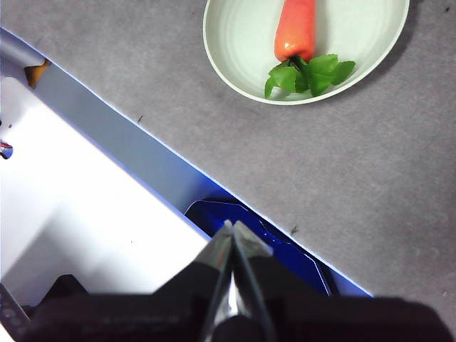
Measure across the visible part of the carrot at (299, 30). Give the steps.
Actual span: about 3.5 cm
Edges: (276, 30), (314, 31)
Span in the image = sqrt((314 - 276)^2 + (31 - 30)^2) = 38 px
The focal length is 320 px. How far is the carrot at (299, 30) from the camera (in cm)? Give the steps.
Distance from the camera = focal length * actual span / span in the image = 320 * 3.5 / 38 = 29.5 cm
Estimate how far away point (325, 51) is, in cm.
32.8
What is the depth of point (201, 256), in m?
0.101
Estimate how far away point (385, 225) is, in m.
0.282
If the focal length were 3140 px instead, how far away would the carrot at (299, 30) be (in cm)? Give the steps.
Distance from the camera = focal length * actual span / span in the image = 3140 * 3.5 / 38 = 289.2 cm
